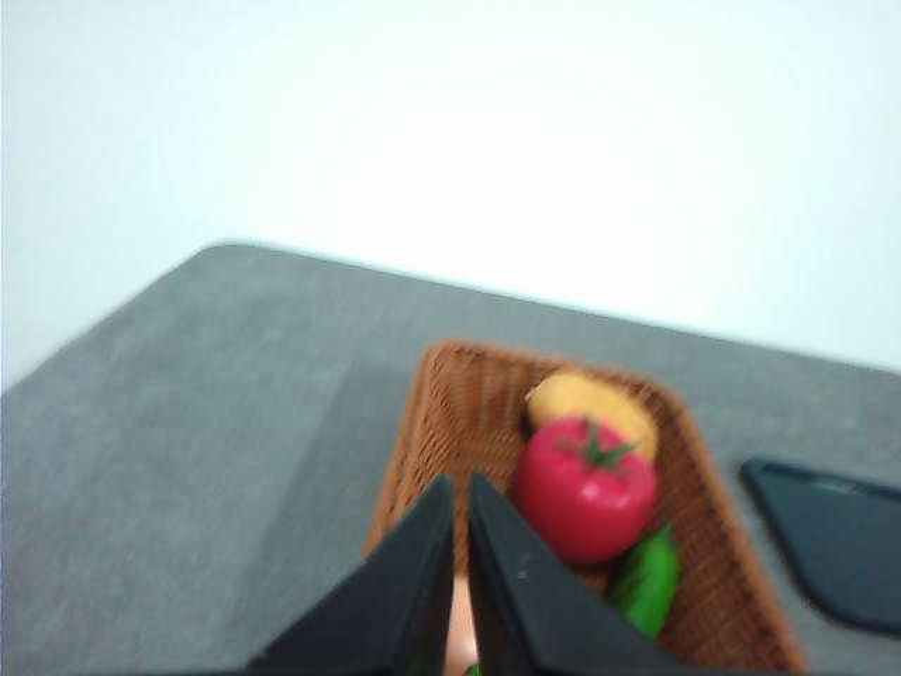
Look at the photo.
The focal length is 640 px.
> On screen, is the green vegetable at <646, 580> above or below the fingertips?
The green vegetable at <646, 580> appears below the fingertips in the image.
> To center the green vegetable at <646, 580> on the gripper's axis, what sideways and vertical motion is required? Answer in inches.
Shift 3.8 inches right and 6.5 inches down.
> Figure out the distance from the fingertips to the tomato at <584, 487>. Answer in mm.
About 244 millimeters.
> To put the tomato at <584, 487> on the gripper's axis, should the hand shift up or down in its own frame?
You'd move down.
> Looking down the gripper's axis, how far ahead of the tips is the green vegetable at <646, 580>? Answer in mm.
Approximately 166 millimeters.
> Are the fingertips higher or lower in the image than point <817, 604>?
In the image, the fingertips appear higher than point <817, 604>.
